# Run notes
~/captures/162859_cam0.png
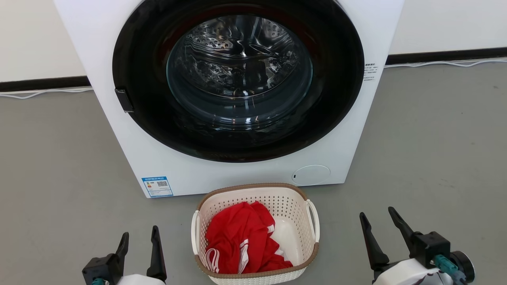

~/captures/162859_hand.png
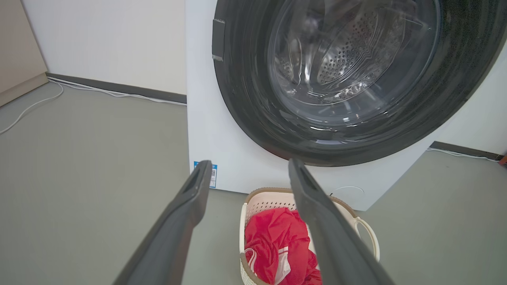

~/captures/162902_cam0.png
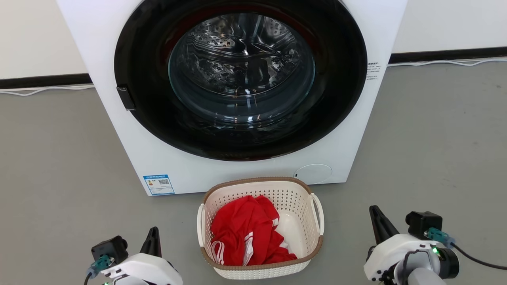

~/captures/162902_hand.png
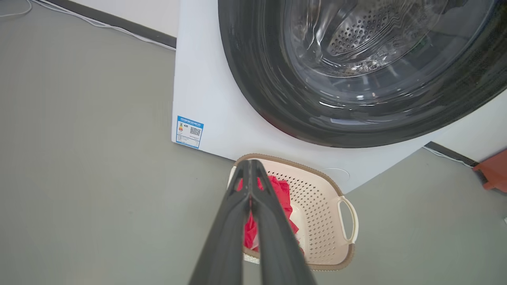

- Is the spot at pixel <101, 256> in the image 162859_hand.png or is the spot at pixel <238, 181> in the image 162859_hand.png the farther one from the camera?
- The spot at pixel <238, 181> in the image 162859_hand.png
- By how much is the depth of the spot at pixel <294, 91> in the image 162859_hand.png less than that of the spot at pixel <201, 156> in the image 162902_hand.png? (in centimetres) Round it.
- 15 centimetres
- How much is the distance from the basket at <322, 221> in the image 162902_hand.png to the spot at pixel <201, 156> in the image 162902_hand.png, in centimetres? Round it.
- 40 centimetres
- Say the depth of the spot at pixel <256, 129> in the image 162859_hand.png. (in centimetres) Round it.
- 47 centimetres
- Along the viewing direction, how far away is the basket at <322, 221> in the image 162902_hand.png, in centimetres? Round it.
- 52 centimetres
